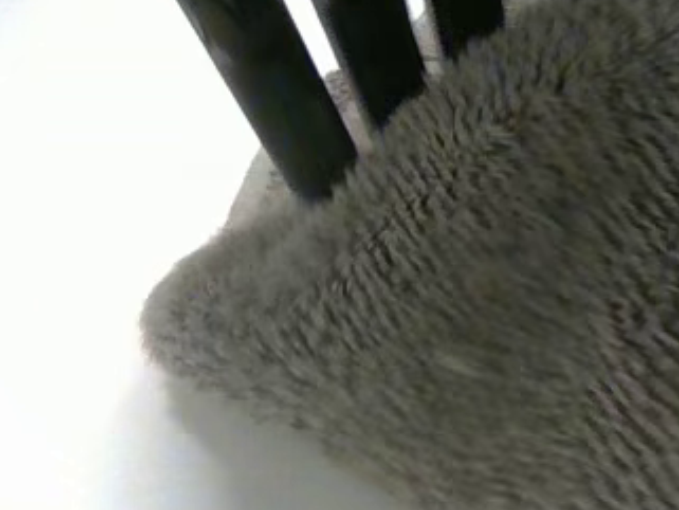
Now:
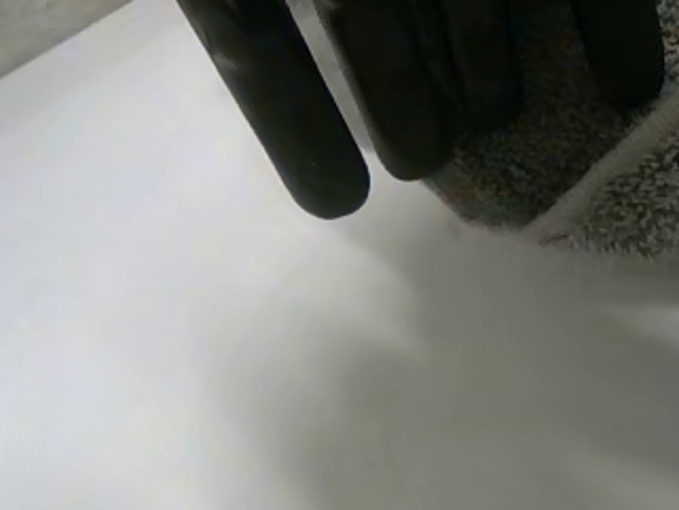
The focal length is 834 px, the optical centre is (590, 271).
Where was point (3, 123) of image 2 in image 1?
out of view
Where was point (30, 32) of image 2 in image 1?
out of view
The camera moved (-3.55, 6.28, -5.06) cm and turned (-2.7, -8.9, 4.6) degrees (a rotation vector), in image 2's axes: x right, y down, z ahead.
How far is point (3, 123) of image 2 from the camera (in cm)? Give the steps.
Match in image 1: out of view, so can't triangulate
Depth by eye ≈ 47.5 cm
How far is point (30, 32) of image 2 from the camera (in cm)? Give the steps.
Match in image 1: out of view, so can't triangulate
Depth by eye ≈ 57.1 cm
